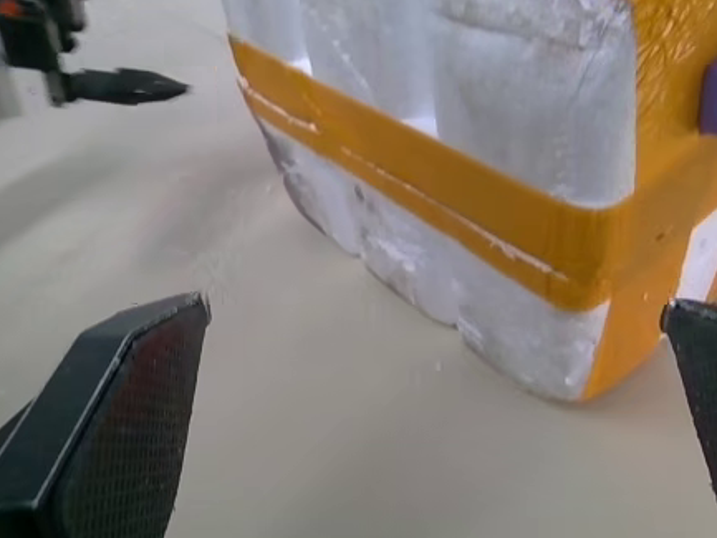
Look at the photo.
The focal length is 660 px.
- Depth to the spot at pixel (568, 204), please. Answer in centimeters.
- 20.5 cm
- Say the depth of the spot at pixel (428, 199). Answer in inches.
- 10.8 in
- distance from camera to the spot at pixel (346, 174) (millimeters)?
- 326 mm
